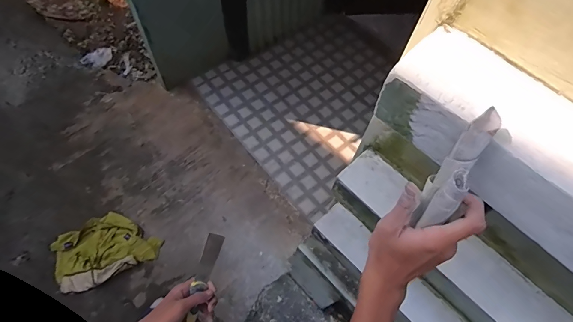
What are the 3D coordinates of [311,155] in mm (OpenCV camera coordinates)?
(141, -30, 1854)

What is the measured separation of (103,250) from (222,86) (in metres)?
1.107

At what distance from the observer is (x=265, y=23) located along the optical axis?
2.096 meters

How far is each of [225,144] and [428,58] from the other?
1.582 meters

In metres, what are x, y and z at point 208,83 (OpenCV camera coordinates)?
(-0.481, -0.478, 2.035)

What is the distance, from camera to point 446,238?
1.076ft

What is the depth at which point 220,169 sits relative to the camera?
178.0 cm

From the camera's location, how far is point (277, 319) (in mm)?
1413

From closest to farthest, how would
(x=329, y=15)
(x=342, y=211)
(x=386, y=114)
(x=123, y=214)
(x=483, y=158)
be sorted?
(x=483, y=158)
(x=386, y=114)
(x=342, y=211)
(x=123, y=214)
(x=329, y=15)

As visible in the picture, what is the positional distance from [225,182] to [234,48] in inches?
35.84

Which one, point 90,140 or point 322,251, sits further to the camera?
point 90,140

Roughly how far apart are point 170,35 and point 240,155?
0.806 metres

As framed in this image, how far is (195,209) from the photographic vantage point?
1.668 m

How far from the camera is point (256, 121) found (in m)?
1.943

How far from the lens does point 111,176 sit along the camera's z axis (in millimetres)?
1695

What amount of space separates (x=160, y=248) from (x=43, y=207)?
1.942 ft

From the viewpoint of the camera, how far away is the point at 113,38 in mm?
2234

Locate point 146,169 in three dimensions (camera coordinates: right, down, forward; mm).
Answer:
(-739, 46, 1735)

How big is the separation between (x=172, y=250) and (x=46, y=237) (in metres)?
0.570

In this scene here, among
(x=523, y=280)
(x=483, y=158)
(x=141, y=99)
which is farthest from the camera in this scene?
(x=141, y=99)

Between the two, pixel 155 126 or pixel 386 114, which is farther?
pixel 155 126

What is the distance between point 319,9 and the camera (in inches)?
86.99

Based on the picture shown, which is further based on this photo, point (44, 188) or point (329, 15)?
point (329, 15)
